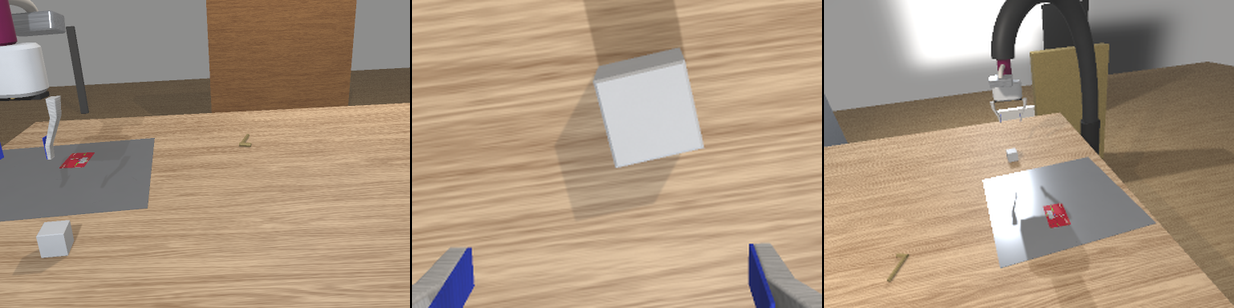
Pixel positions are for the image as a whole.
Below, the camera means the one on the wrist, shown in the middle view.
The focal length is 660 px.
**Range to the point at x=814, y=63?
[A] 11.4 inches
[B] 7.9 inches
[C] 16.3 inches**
A

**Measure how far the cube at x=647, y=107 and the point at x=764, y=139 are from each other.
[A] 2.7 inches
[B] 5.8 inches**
A

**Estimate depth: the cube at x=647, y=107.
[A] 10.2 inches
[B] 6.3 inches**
A

